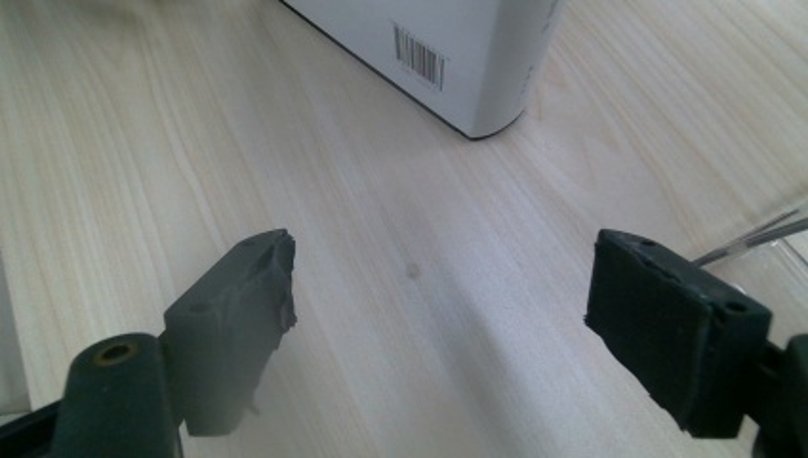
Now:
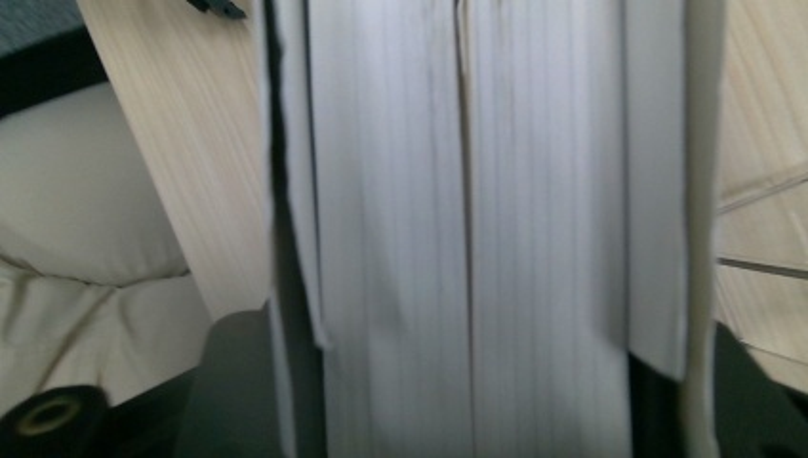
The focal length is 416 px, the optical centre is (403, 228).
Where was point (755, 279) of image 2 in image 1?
out of view
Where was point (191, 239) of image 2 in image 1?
[34, 307]
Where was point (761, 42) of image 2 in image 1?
[770, 27]
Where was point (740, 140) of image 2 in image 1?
[792, 125]
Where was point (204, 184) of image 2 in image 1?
[74, 226]
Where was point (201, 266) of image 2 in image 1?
[40, 349]
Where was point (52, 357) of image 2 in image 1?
out of view
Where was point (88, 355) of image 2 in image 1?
out of view
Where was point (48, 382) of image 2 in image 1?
out of view
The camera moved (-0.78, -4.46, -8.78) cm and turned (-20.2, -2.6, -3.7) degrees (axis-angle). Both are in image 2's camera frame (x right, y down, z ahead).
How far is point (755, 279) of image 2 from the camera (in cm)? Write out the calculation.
In image 1: out of view, so can't triangulate
Depth by eye ≈ 24.4 cm
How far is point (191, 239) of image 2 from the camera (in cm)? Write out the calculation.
In image 1: (34, 307)
Lens distortion: small
With the camera's turn undone = (34, 307) rotated by (20.2, 2.6, 3.7) degrees = (65, 136)
Disparity in x = 65 − 191 = -126 px
Pixels from centre = 65 − 403 = -338 px
Depth = (focal length × move right − pixels from centre × move ahead) ÷ disparity = (416 × (-0.78) − (-338) × (-8.78)) ÷ (-126) = (-324.48 − 2967.64) ÷ (-126) = -3292.12 ÷ (-126) = 26.1 cm
